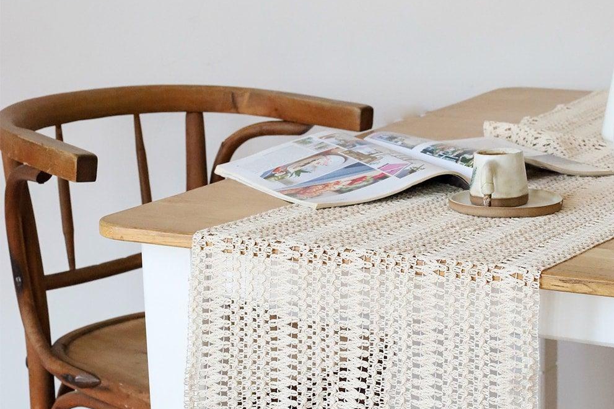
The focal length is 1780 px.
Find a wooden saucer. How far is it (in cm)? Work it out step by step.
Location: (524, 211)
Edges: (450, 207), (562, 204)
Span in the image = √((562 - 450)² + (207 - 204)²) = 112 px
Real span ≈ 12.7 cm
Distance from the camera = focal length · real span / span in the image = 1780 · 12.7 / 112 = 201.8 cm
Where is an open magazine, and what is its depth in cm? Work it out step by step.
Location: (370, 167)
Edges: (216, 170), (611, 170)
Span in the image = 611 - 216 = 395 px
Real span ≈ 47.9 cm
Distance from the camera = focal length · real span / span in the image = 1780 · 47.9 / 395 = 215.9 cm
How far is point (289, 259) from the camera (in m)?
1.903
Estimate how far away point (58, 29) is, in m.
2.825
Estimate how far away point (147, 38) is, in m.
2.845
